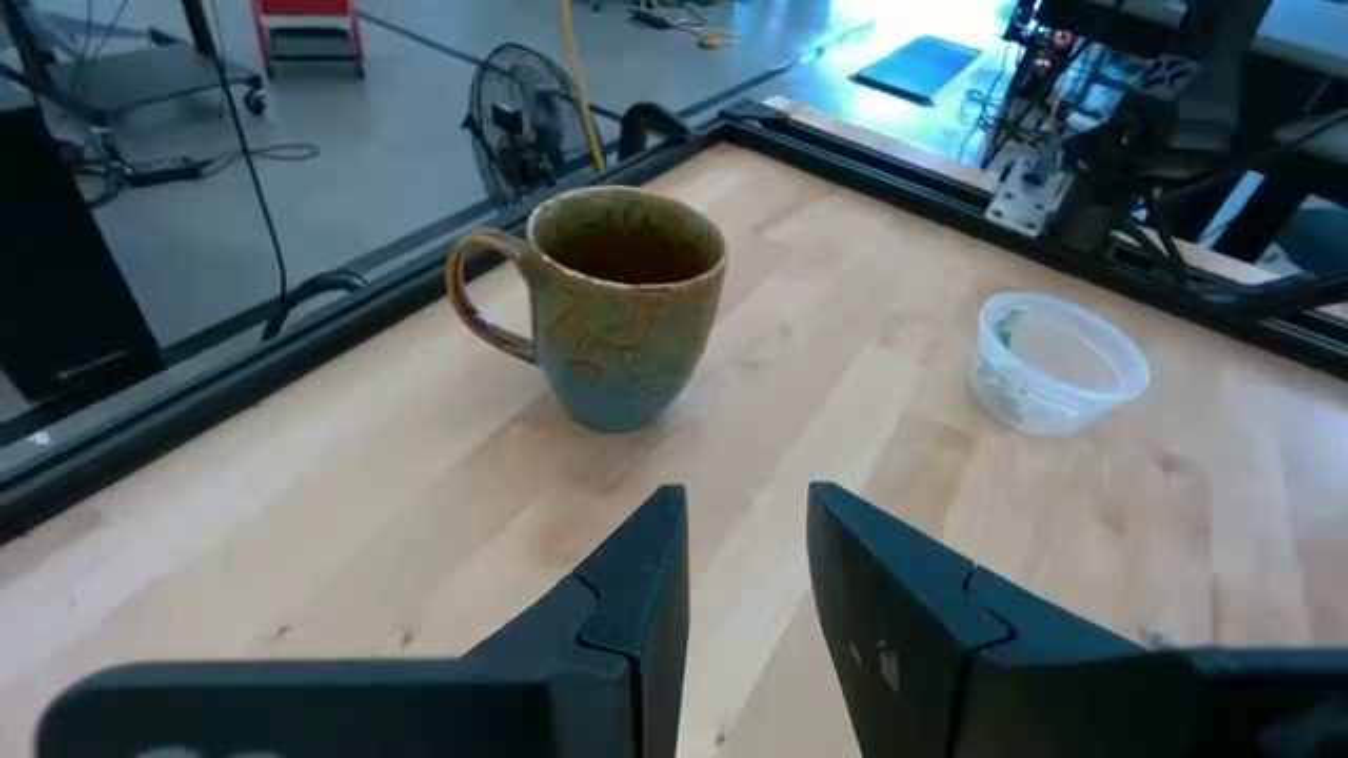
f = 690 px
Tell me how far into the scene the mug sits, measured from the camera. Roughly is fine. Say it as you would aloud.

forty centimetres

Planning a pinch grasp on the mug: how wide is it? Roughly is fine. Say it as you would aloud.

eleven centimetres

